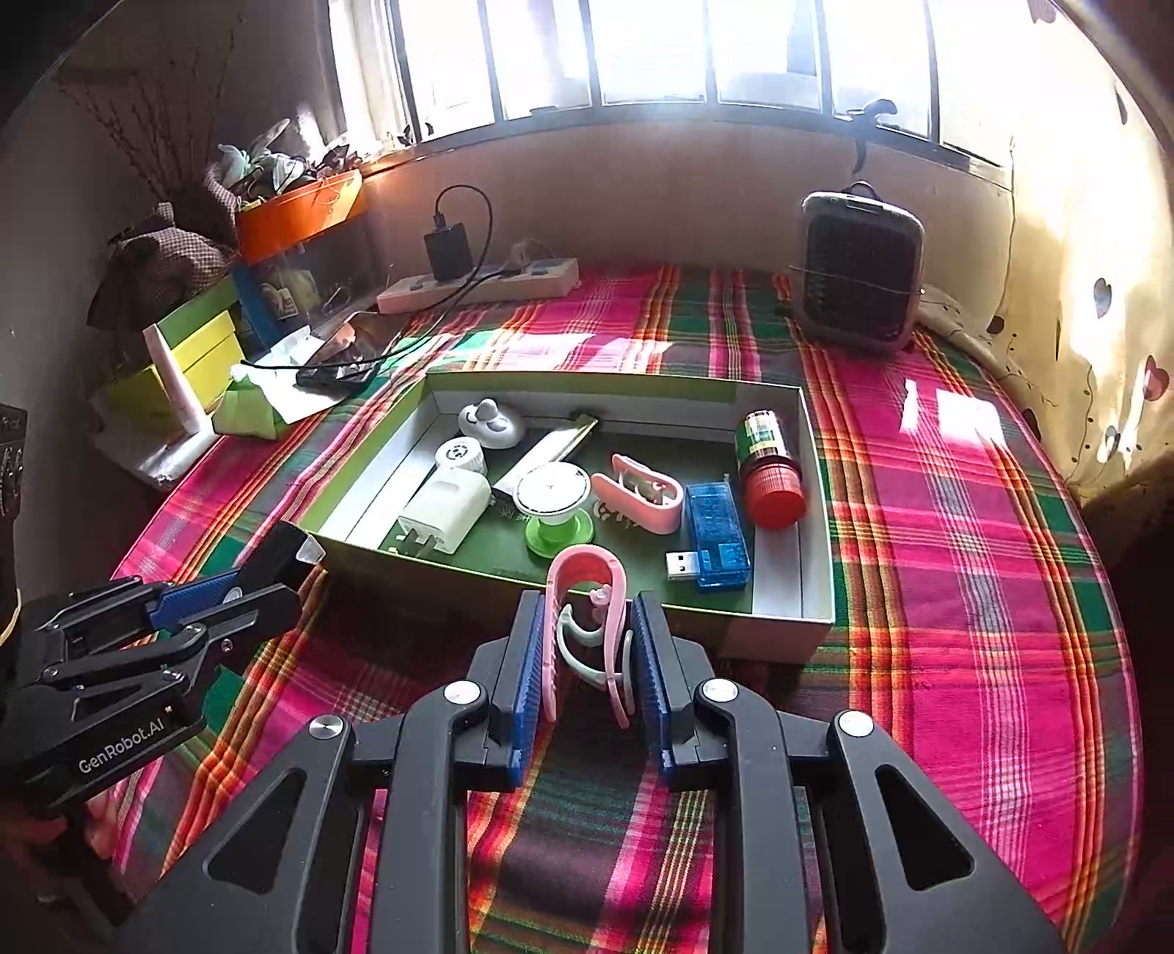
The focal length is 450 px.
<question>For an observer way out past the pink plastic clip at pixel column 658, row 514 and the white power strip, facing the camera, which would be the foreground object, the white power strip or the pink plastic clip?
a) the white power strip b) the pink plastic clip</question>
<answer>a) the white power strip</answer>
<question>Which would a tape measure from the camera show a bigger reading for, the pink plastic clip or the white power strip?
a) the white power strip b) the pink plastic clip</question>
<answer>a) the white power strip</answer>
